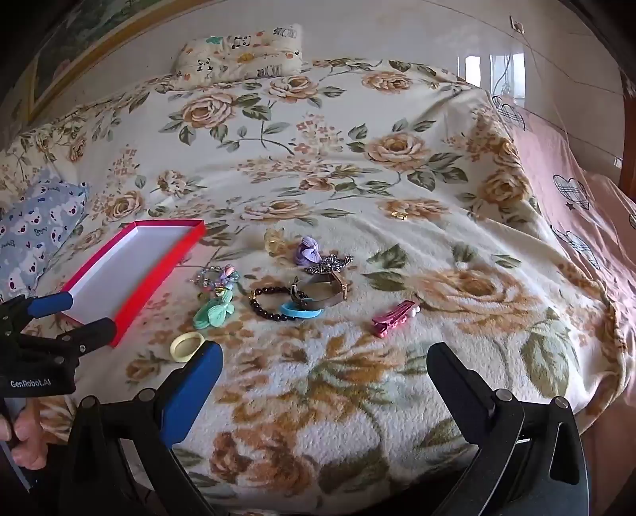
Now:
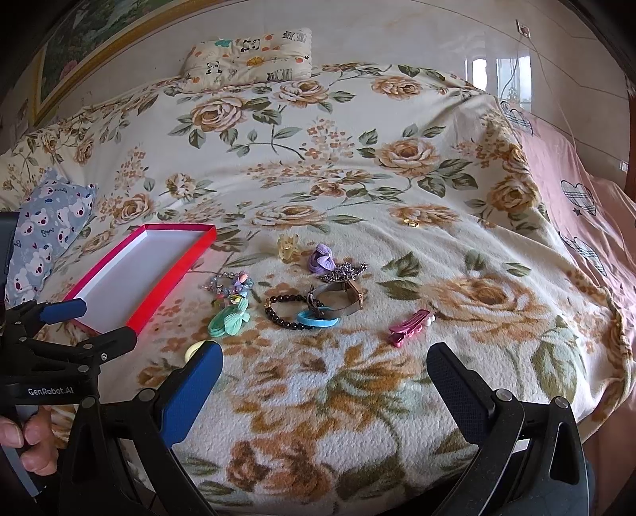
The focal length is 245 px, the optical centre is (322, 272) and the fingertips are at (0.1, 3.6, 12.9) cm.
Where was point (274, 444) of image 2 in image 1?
[255, 435]
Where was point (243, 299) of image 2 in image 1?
[228, 291]
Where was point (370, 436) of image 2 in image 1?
[351, 428]
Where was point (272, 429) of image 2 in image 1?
[254, 420]
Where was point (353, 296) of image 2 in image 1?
[337, 288]
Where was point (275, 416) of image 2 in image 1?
[256, 406]
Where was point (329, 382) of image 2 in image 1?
[310, 372]
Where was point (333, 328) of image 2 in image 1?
[316, 319]
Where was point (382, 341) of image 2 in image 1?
[365, 331]
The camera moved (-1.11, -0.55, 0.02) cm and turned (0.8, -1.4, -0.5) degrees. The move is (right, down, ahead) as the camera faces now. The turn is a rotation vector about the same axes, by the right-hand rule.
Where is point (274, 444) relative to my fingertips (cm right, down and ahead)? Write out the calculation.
Match in image 1: (255, 435)
Lens distortion: too large to triangulate
Depth ≈ 14.3 cm
Right of the camera ≈ -3.5 cm
Down from the camera ≈ 12.5 cm
From the fingertips = (right, down, depth) - fingertips = (-3.5, 12.5, 14.3) - (0.1, 3.6, 12.9) = (-3.6, 8.9, 1.4) cm
Between the fingers? no
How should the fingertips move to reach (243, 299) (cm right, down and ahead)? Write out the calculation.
Match in image 1: (228, 291)
Lens distortion: small
With the camera's turn undone = (228, 291) rotated by (-0.8, 1.4, 0.5) degrees = (235, 293)
Disparity in x = 235 - 243 = -8 px, too small to triangulate
Depth ≈ 24.9 cm
Right of the camera ≈ -8.3 cm
Down from the camera ≈ 2.9 cm
From the fingertips = (right, down, depth) - fingertips = (-8.3, 2.9, 24.9) - (0.1, 3.6, 12.9) = (-8.4, -0.7, 12.0) cm
Between the fingers? no
